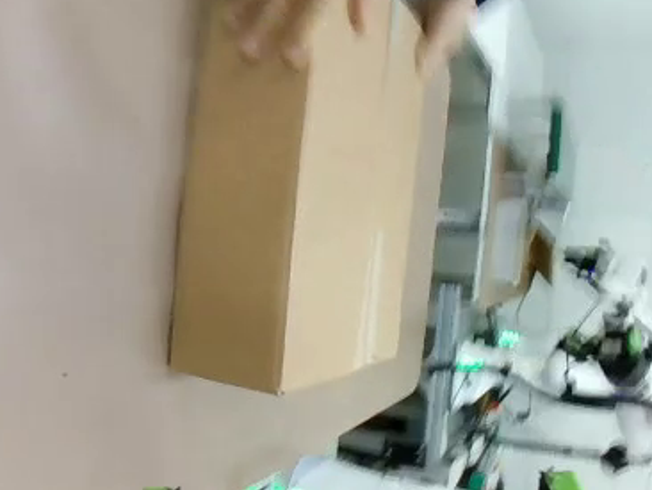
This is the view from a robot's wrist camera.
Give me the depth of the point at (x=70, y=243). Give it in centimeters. About 38.5 centimeters.
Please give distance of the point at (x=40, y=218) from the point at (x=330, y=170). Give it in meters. About 0.216 meters.
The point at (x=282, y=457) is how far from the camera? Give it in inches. About 26.3 inches.
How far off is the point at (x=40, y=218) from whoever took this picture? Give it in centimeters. About 36.0 centimeters.
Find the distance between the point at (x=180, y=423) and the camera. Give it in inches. About 19.8 inches.
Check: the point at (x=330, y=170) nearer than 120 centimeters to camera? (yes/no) Yes.
